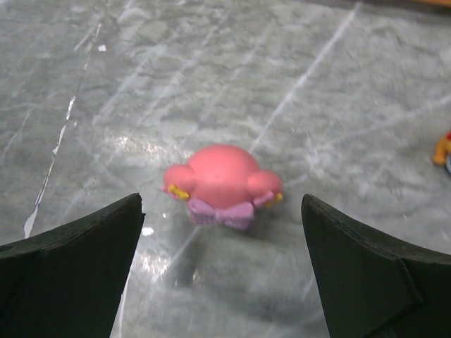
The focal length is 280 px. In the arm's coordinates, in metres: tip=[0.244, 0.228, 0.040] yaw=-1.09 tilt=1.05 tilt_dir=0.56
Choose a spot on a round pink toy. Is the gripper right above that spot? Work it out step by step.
Round pink toy: pixel (219, 184)
Where the gripper would land: (221, 201)
Offset right in the picture ≈ 0.004 m
Offset up in the picture ≈ 0.007 m
Picture right, in the arm's axes = (cos(yaw), sin(yaw)) = (cos(-1.09), sin(-1.09)) = (0.462, -0.887)
Picture up, in the arm's axes = (-sin(yaw), cos(yaw)) = (0.887, 0.462)
Move = offset right · picture right + offset up · picture up = 0.004 · (0.462, -0.887) + 0.007 · (0.887, 0.462) = (0.008, 0.000) m
Goal = tip + move = (0.244, 0.228) + (0.008, 0.000) = (0.252, 0.228) m
Length of the move = √(0.008² + 0.000²) = 0.008 m
Lined up (within 0.02 m)? 0.008 < 0.02, so yes
